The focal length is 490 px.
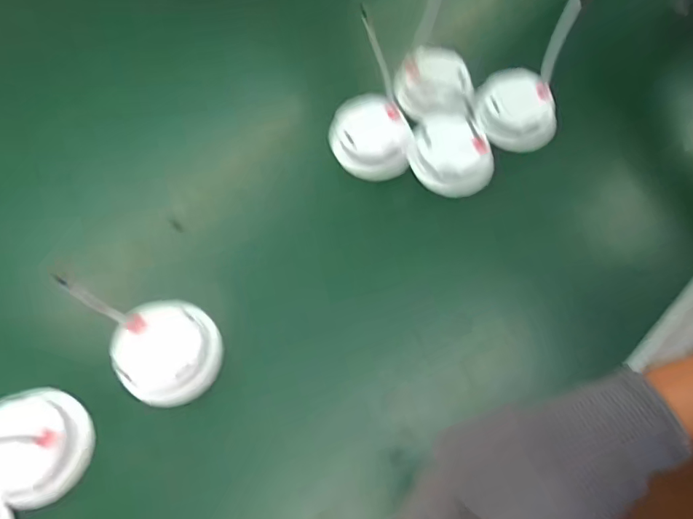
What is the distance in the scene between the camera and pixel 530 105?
0.42m

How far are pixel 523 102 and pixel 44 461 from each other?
45.7 cm

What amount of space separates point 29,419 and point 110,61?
52.3cm

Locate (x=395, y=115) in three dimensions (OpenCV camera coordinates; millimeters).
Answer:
(44, -127, 427)

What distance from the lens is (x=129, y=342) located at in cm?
36.3

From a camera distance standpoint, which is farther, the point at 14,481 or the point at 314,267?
the point at 314,267

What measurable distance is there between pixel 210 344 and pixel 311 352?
331 mm

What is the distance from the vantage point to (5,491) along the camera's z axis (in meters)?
0.34

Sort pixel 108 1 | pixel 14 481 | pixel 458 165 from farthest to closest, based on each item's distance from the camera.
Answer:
pixel 108 1 > pixel 458 165 > pixel 14 481

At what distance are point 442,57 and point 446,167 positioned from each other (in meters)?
0.12

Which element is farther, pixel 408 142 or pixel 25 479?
pixel 408 142

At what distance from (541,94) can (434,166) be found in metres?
0.13

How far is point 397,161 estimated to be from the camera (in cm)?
42.2

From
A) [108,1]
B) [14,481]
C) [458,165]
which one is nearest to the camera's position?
[14,481]

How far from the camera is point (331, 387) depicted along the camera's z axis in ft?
2.23

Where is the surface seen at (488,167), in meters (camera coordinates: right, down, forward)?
(0.124, -0.081, 0.417)

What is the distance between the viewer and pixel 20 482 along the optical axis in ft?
1.10

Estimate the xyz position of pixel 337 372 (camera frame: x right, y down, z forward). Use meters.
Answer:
(-0.011, 0.158, 0.682)

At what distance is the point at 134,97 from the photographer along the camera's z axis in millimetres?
722

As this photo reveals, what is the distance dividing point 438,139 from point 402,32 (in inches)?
56.03

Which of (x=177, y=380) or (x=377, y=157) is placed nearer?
(x=177, y=380)

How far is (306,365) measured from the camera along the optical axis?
69.3 cm

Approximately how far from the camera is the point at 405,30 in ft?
5.43
